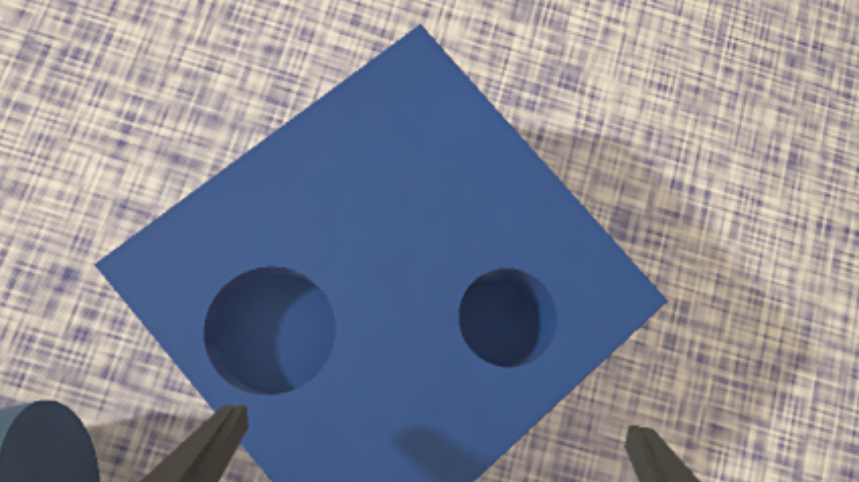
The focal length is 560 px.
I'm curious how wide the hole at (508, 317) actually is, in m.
0.029m
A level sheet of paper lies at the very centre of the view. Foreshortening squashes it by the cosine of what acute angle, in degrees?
14°
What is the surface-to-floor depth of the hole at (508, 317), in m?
0.022m
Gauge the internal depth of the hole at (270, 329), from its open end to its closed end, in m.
0.012m
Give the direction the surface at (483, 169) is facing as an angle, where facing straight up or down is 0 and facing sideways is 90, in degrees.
0°
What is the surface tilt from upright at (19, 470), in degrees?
0°
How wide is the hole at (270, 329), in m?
0.035m
